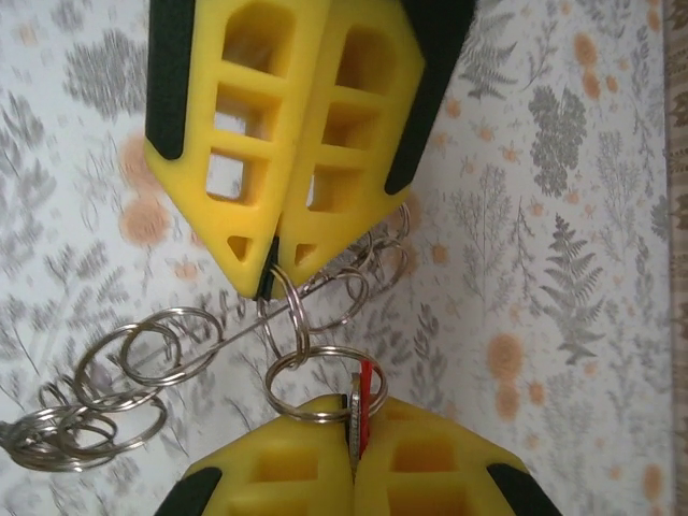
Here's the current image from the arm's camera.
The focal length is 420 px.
[INFO] the desk at (559,215) z distance from camera: 442 mm
[INFO] the spot at pixel (247,473)–the key at (366,390) distance: 26 mm
[INFO] straight-line distance the spot at pixel (298,377) to the desk at (559,215): 321 mm
[INFO] camera-to-key at (366,390) distance: 80 mm
[INFO] camera range to the spot at pixel (555,225): 438 mm
[INFO] depth gap the spot at pixel (489,326) vs the spot at pixel (247,473): 327 mm
